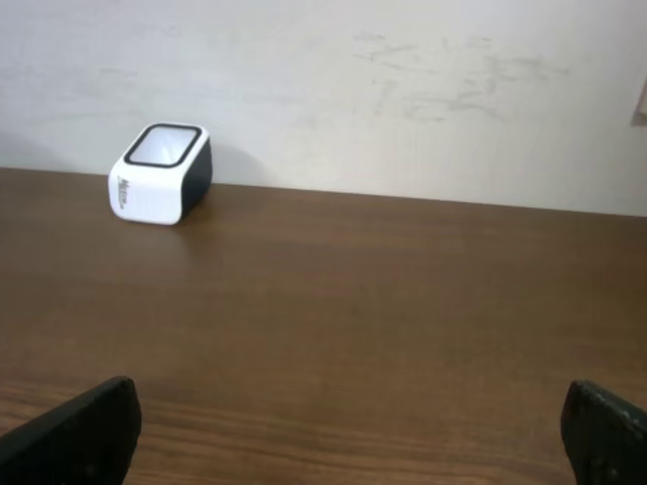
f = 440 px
| pixel <93, 28> or pixel <511, 275> farther away | pixel <93, 28> |
| farther from camera (pixel <93, 407> vs the scanner located at <161, 173>) | the scanner located at <161, 173> |
| pixel <27, 383> distance from viewpoint | 32.0 centimeters |
| camera-to-pixel <395, 175> distance | 61.6 centimeters |
